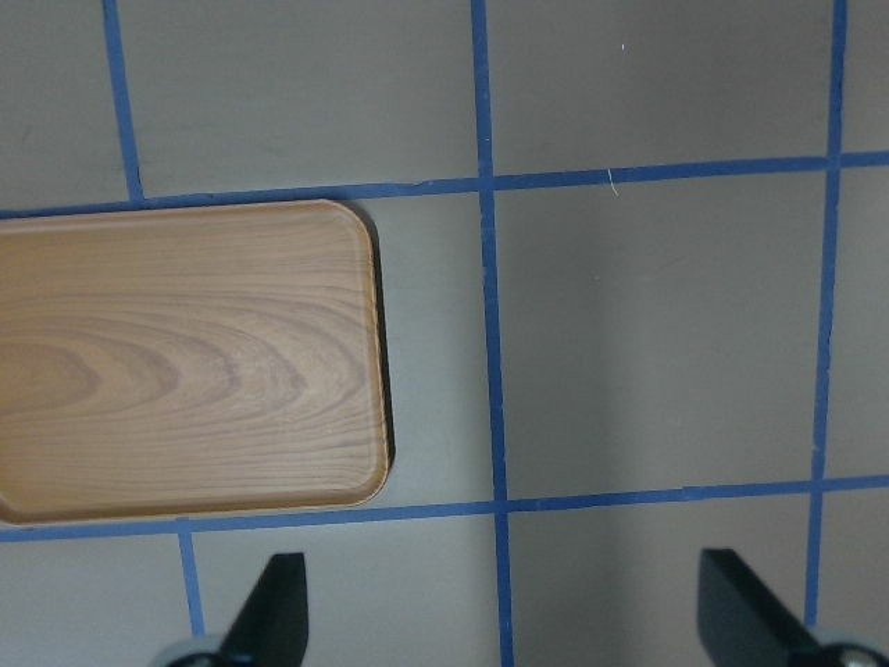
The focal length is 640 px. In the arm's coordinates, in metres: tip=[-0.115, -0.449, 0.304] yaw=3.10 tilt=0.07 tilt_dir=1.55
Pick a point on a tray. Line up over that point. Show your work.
Tray: pixel (192, 364)
Going straight down, the gripper lands at: (464, 341)
Error right in the picture ≈ -0.197 m
Error up in the picture ≈ -0.014 m
Picture right, in the arm's axes = (cos(yaw), sin(yaw)) = (cos(3.10), sin(3.10)) = (-0.999, 0.042)
Picture up, in the arm's axes = (-sin(yaw), cos(yaw)) = (-0.042, -0.999)
Move = error right * picture right + error up * picture up = -0.197 * (-0.999, 0.042) + (-0.014) * (-0.042, -0.999) = (0.197, 0.006) m
New position = tip + move = (-0.115, -0.449) + (0.197, 0.006) = (0.082, -0.443) m
Distance to move = sqrt(0.197^2 + 0.006^2) = 0.197 m
Lined up to begin with (within 0.02 m)? 0.197 >= 0.02, so no
